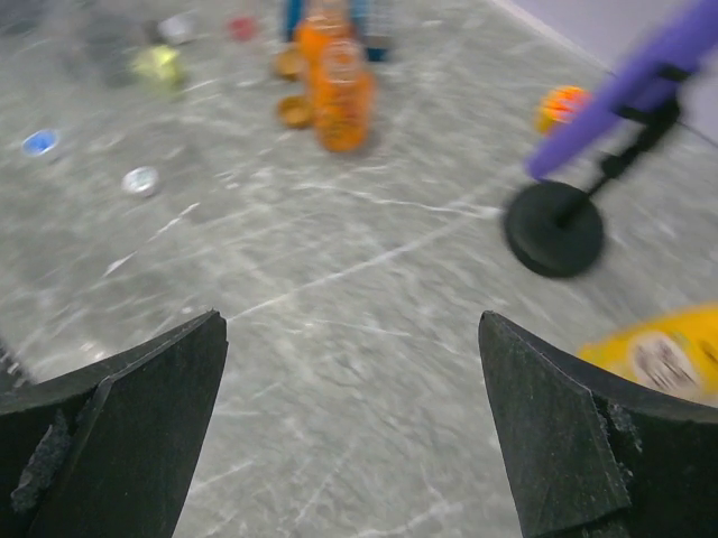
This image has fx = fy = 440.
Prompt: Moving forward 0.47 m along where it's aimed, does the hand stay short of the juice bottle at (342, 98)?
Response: nope

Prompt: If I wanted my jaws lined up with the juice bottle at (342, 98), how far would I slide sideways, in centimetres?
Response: left by 2.1 cm

